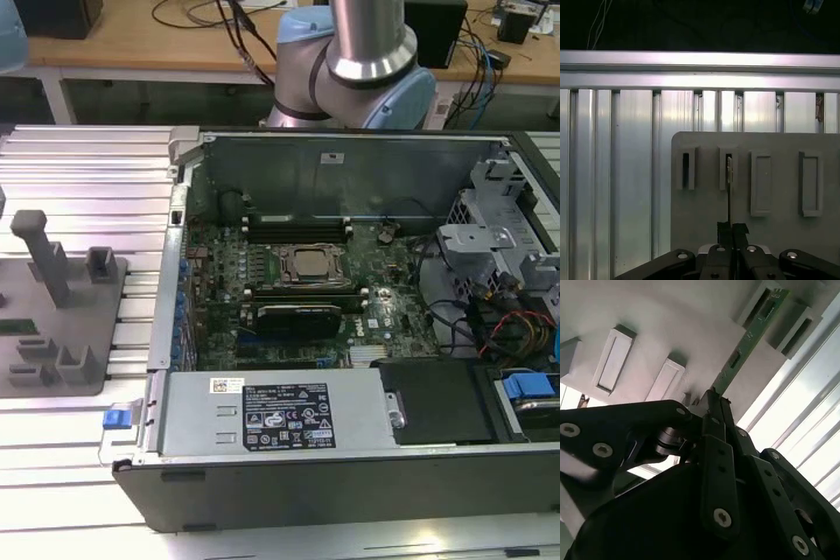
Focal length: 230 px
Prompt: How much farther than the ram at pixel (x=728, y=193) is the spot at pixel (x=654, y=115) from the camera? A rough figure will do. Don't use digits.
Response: forty millimetres

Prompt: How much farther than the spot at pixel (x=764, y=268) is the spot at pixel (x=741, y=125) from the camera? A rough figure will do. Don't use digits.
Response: one hundred thirty-four millimetres

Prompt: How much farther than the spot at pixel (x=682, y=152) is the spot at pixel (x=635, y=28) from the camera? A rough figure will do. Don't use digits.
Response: eight hundred eighty-nine millimetres

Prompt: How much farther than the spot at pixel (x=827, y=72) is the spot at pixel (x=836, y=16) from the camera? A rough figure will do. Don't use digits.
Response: eight hundred fifteen millimetres

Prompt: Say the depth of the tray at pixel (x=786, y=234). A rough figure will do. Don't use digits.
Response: two hundred ten millimetres

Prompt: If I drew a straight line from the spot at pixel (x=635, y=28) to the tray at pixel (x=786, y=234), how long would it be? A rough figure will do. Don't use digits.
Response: one thousand one hundred twenty-five millimetres

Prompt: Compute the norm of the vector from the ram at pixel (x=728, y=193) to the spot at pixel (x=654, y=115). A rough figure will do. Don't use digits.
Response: one hundred four millimetres

